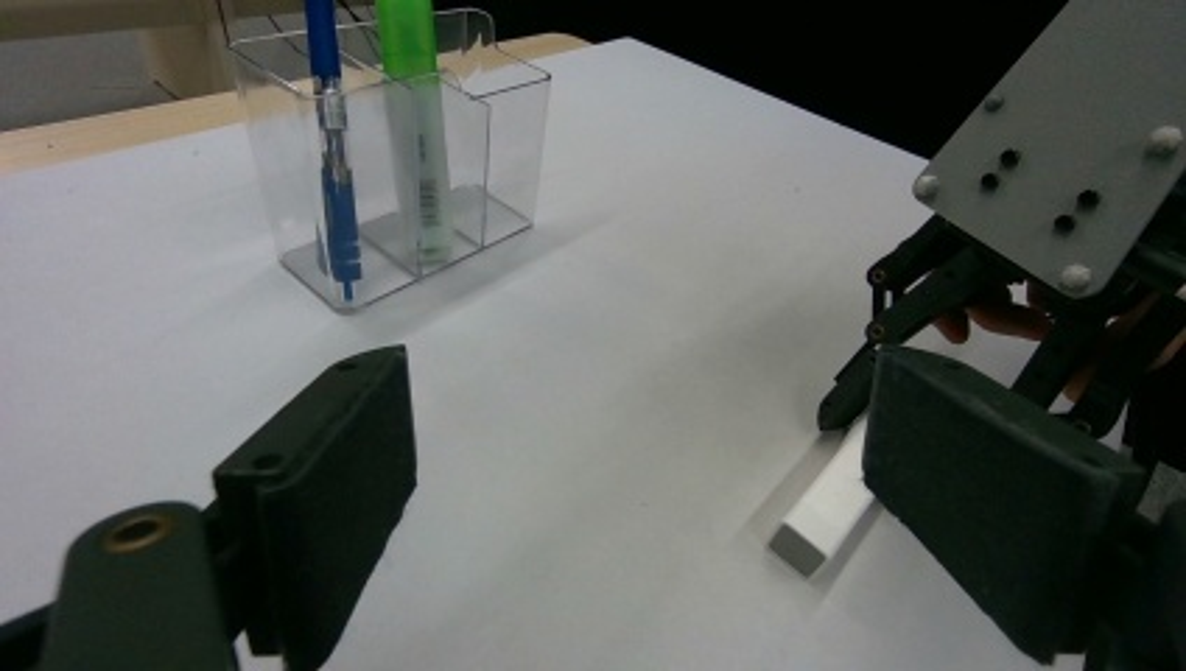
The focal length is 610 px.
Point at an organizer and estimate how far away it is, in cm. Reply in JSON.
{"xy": [384, 160], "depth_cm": 24.2}
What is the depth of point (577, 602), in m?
0.193
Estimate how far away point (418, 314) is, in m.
0.282
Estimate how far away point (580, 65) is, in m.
0.564
